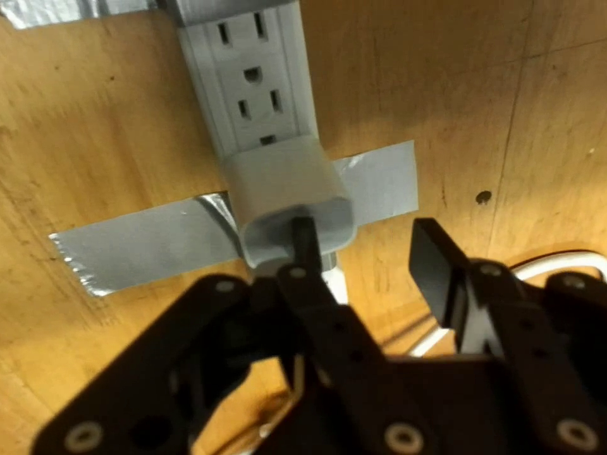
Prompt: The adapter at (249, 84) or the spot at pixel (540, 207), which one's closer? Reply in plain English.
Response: Comparing how far the spot at pixel (540, 207) and the adapter at (249, 84) are from the camera, the nearer is the adapter at (249, 84).

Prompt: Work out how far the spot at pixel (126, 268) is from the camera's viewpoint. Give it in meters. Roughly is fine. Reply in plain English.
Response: From the viewpoint of this photo, the spot at pixel (126, 268) is 0.25 meters away.

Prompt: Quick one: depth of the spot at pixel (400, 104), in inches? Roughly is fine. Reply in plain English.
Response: The depth of the spot at pixel (400, 104) is 9 inches.

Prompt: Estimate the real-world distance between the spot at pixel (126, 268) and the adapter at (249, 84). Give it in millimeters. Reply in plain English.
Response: Measured point to point, the spot at pixel (126, 268) and the adapter at (249, 84) are 132 millimeters apart.

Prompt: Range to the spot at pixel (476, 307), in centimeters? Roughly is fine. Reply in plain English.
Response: The camera is separated from the spot at pixel (476, 307) by 11 centimeters.

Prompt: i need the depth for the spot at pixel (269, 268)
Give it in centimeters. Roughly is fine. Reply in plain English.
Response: The distance from the camera to the spot at pixel (269, 268) is 18 centimeters.

